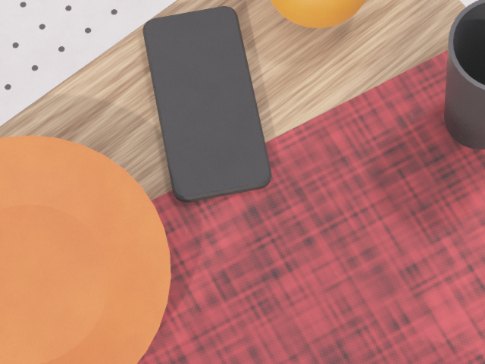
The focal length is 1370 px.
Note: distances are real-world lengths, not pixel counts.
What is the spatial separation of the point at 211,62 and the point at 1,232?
19.0 centimetres

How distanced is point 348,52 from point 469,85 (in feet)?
0.486

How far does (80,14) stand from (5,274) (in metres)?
1.023

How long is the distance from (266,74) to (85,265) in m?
0.190

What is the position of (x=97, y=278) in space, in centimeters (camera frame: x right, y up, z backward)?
(-9.8, -6.5, -92.1)

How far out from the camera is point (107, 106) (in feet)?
3.198

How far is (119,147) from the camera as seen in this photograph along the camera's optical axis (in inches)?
37.90

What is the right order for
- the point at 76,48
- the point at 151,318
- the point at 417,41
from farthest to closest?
1. the point at 76,48
2. the point at 417,41
3. the point at 151,318

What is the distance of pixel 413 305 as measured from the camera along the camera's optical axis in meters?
0.914

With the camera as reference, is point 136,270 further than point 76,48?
No

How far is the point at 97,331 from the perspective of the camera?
90.5 centimetres

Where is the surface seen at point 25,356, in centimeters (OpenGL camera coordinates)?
(-14.3, -11.5, -90.2)

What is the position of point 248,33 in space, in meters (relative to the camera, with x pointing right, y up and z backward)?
(0.004, 0.108, -0.995)

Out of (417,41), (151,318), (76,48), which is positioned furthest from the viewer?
(76,48)

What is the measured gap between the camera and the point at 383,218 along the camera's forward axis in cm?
93.8

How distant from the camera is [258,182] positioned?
941mm

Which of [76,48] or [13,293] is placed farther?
[76,48]

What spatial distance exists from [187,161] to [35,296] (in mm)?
139

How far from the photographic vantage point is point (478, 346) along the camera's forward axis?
35.56 inches

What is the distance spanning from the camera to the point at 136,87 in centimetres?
98.0

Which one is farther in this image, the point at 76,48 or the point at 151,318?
the point at 76,48

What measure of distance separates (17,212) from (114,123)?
0.094 metres

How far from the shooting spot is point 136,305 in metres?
0.903
